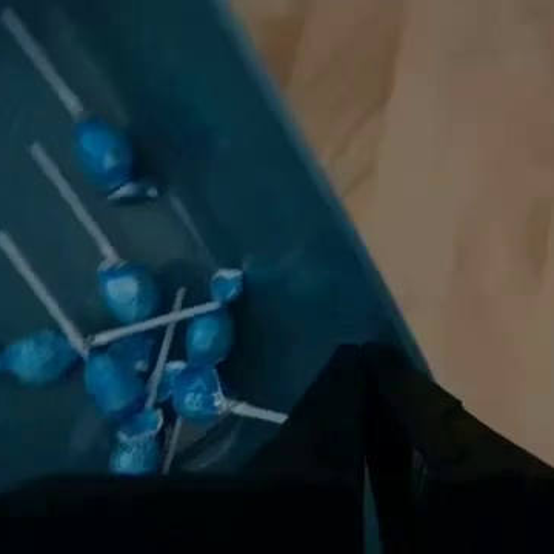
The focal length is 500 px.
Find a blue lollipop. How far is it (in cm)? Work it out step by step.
Location: (128, 287)
Edges: (56, 164), (144, 317)
Span in pixels = √((144 - 56)² + (317 - 164)²) = 177 px
Actual span ≈ 6.9 cm
Depth = focal length × actual span / span in pixels = 500 × 6.9 / 177 = 19.5 cm
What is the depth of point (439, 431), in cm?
6.7
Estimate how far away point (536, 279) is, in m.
0.239
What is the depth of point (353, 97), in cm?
22.3
